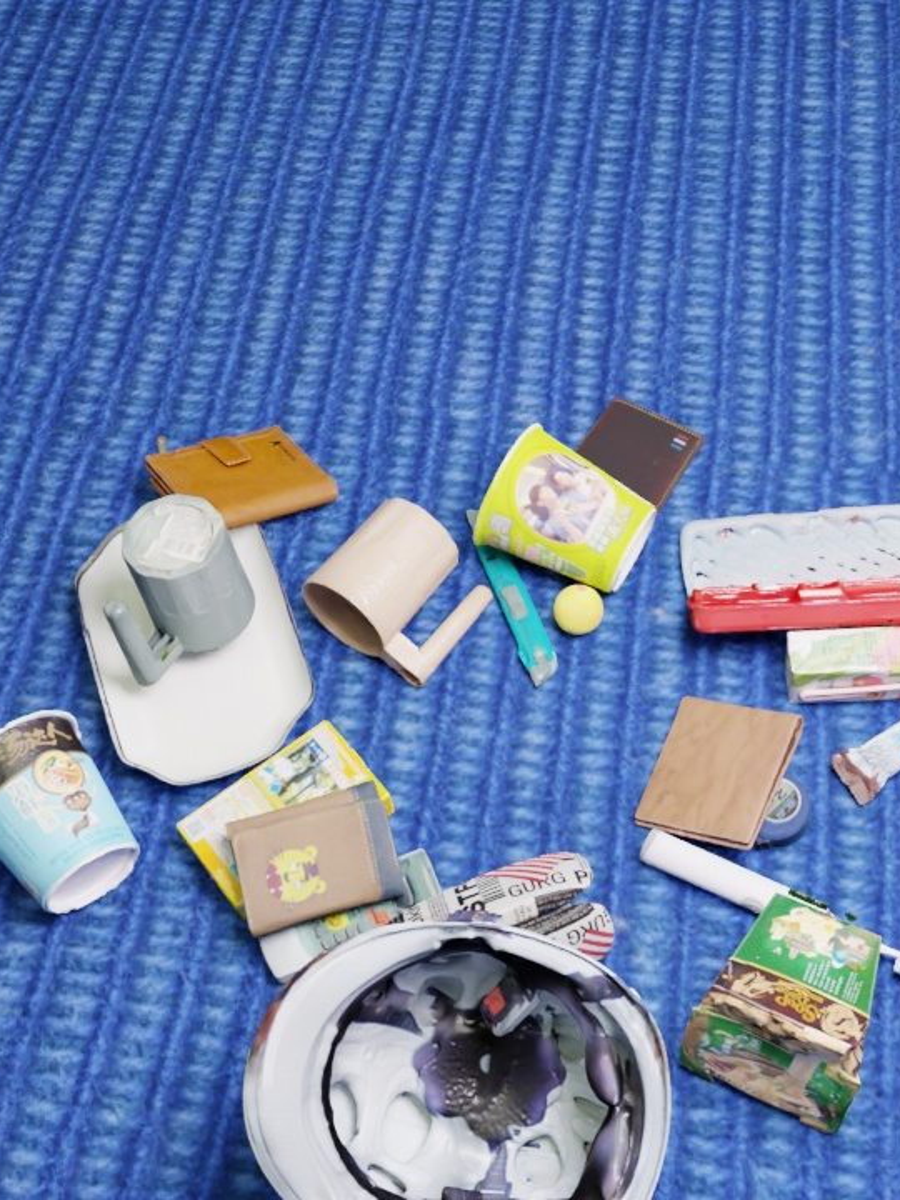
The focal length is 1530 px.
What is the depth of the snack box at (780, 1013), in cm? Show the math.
Opposite edges: (836, 914), (752, 1097)
Physical span across the line of sight ≈ 13.6 cm
Span in the image = √((836 - 752)² + (1097 - 914)²) = 201 px
Distance from the camera = focal length · physical span / span in the image = 1530 · 13.6 / 201 = 103.5 cm
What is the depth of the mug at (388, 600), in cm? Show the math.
Opposite edges: (340, 546), (449, 655)
Physical span across the line of sight ≈ 12.5 cm
Span in the image = √((449 - 340)² + (655 - 546)²) = 154 px
Distance from the camera = focal length · physical span / span in the image = 1530 · 12.5 / 154 = 124.2 cm
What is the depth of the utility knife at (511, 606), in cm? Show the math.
Opposite edges: (487, 545), (542, 683)
Physical span across the line of sight ≈ 12.3 cm
Span in the image = √((542 - 487)² + (683 - 545)²) = 149 px
Distance from the camera = focal length · physical span / span in the image = 1530 · 12.3 / 149 = 126.3 cm
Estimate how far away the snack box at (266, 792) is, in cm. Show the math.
Opposite edges: (207, 872), (364, 762)
Physical span across the line of sight ≈ 14.5 cm
Span in the image = √((364 - 207)² + (872 - 762)²) = 192 px
Distance from the camera = focal length · physical span / span in the image = 1530 · 14.5 / 192 = 115.5 cm
